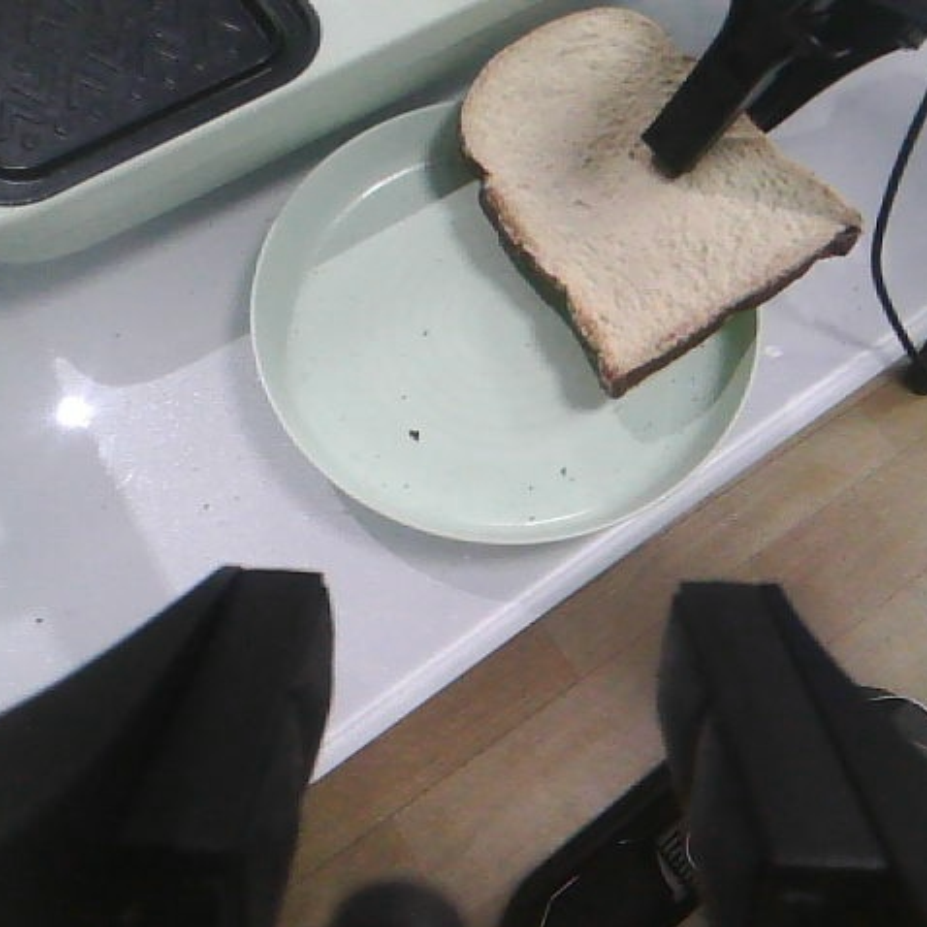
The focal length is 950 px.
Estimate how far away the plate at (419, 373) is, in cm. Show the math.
Real span: about 17.6 cm
Edges: (280, 213), (672, 489)
Span in the image = sqrt((672 - 280)^2 + (489 - 213)^2) = 479 px
Distance = focal length * real span / span in the image = 950 * 17.6 / 479 = 34.9 cm
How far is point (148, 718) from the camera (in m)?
0.08
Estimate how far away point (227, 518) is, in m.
0.33
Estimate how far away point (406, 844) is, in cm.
97.5
